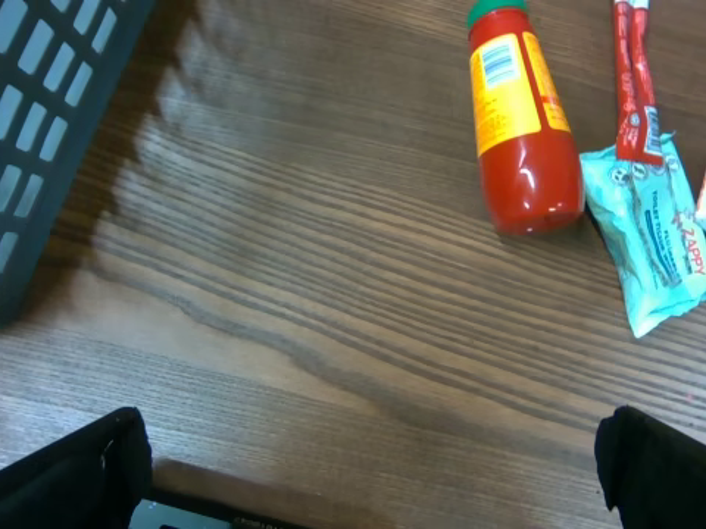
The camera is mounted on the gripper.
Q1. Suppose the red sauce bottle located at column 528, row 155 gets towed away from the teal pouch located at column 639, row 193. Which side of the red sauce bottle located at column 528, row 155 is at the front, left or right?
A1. Left

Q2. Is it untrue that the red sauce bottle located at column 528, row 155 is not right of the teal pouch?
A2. No

